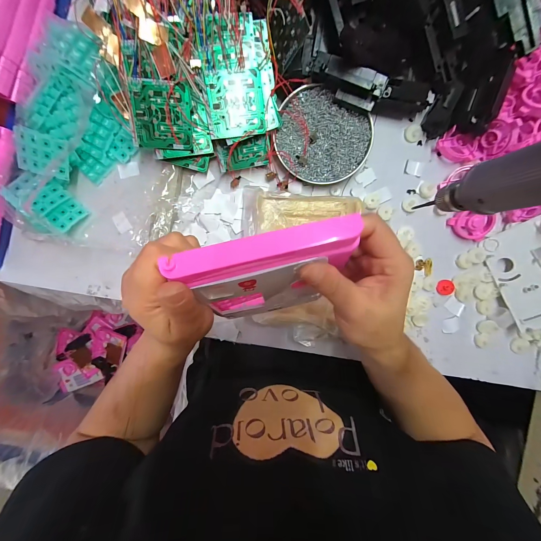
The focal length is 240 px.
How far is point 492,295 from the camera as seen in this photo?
0.352 meters

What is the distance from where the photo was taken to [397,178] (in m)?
0.354

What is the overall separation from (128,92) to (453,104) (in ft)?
1.359

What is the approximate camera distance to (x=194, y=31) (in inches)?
10.86

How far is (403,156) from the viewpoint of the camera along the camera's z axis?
13.87 inches

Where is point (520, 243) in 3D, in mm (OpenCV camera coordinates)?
(358, -39, 339)

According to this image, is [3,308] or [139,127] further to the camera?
[3,308]

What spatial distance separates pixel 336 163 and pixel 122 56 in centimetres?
28.8

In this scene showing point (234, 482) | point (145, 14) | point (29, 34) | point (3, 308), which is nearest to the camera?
point (234, 482)

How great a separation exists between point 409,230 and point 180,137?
0.349m

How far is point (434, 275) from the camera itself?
357 millimetres

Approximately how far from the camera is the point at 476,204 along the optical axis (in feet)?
0.510

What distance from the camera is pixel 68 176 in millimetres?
326

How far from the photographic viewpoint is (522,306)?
338 millimetres

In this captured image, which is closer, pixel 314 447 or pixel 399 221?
pixel 314 447

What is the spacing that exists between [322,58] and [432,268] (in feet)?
1.061

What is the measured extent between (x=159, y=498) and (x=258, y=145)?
14.95 inches

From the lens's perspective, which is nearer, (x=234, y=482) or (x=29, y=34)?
(x=234, y=482)

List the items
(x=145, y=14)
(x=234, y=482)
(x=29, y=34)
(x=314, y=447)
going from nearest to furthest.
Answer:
(x=234, y=482) < (x=314, y=447) < (x=145, y=14) < (x=29, y=34)

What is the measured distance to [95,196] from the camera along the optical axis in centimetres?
34.9

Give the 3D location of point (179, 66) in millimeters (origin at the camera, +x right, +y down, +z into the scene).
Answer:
(-107, -240, 278)

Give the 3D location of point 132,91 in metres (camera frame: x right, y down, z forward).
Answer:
(-0.164, -0.213, 0.280)

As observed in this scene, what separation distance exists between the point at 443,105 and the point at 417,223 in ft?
0.515
